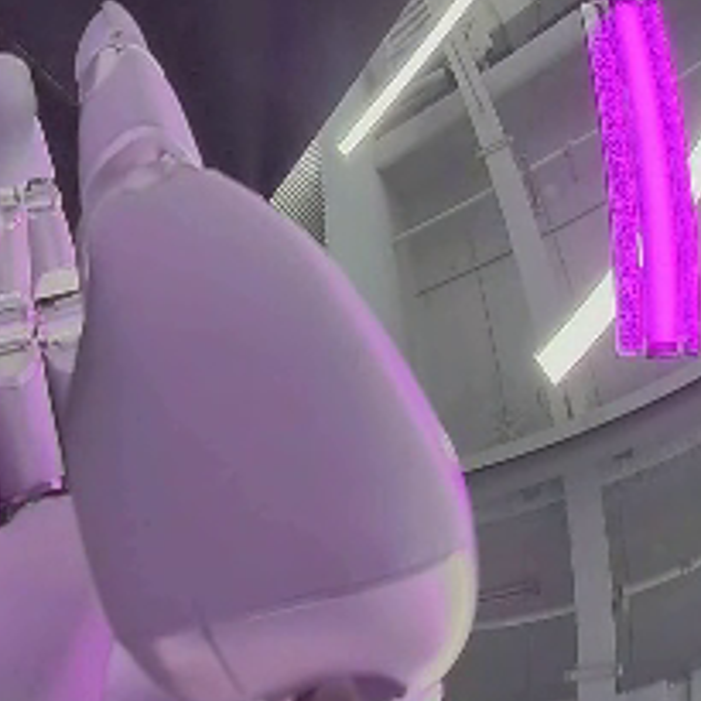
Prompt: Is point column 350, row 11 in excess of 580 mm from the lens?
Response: yes

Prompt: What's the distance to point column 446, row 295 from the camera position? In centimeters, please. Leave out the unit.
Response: 304.8

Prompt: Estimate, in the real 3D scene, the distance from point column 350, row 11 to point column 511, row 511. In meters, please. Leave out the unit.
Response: 1.610

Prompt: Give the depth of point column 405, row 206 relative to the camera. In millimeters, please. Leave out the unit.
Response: 3151

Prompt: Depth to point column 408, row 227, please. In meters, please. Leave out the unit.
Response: 3.124

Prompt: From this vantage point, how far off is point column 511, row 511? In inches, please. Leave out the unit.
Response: 76.3

